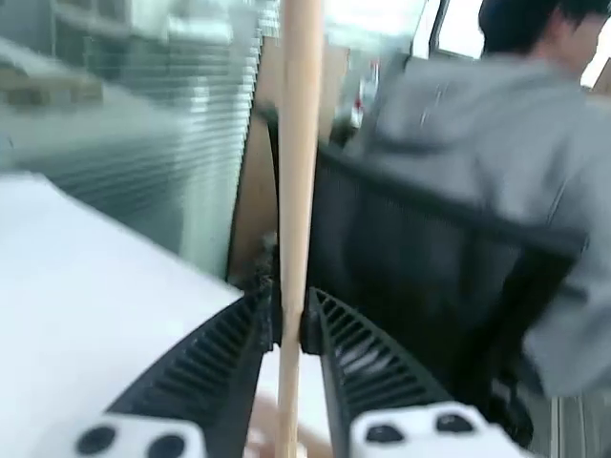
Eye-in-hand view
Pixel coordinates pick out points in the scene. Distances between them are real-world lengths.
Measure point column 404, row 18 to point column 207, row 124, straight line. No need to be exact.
The vector from point column 404, row 18 to point column 207, row 124 has a length of 87 centimetres.

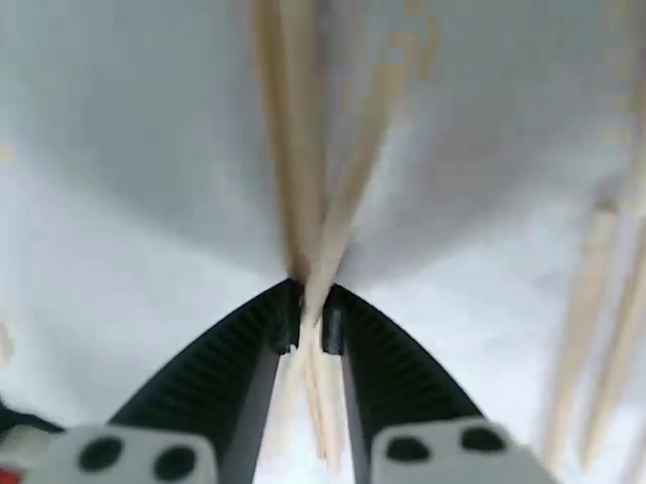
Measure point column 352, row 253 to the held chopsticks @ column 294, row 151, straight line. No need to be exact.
The vector from point column 352, row 253 to the held chopsticks @ column 294, row 151 has a length of 3 centimetres.

